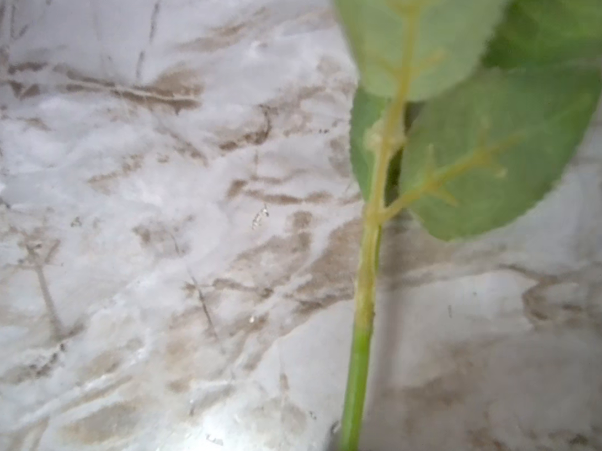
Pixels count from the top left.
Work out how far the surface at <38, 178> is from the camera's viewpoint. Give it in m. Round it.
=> It's 0.14 meters away.
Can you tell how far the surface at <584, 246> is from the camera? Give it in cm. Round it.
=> It's roughly 8 centimeters from the lens.
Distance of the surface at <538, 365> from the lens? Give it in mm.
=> Its depth is about 82 millimeters.
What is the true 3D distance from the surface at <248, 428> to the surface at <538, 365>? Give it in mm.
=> Around 78 millimeters.
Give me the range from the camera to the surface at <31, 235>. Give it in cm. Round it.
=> Close to 14 centimeters.
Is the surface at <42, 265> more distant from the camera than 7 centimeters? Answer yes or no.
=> yes
